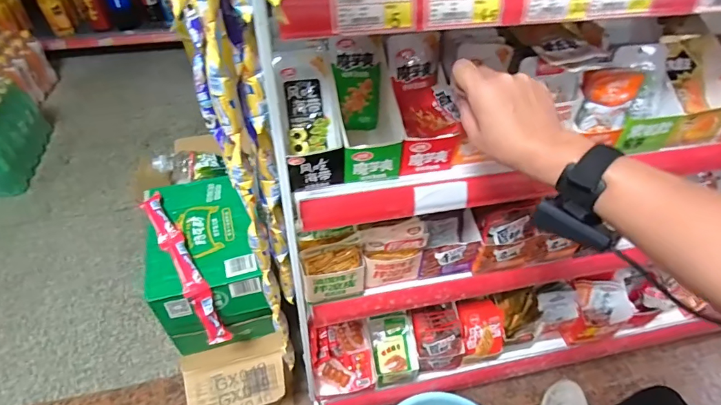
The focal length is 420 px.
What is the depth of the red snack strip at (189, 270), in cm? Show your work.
Edges: (149, 197), (223, 343)
True span ≈ 28.8 cm
Span in the image = √((223 − 149)² + (343 − 197)²) = 164 px
Depth = focal length × true span ÷ span in the image = 420 × 28.8 ÷ 164 = 73.8 cm
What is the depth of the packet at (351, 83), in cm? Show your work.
Edges: (352, 36), (364, 130)
True span ≈ 13.0 cm
Span in the image = √((364 − 352)² + (130 − 36)²) = 95 px
Depth = focal length × true span ÷ span in the image = 420 × 13.0 ÷ 95 = 57.5 cm
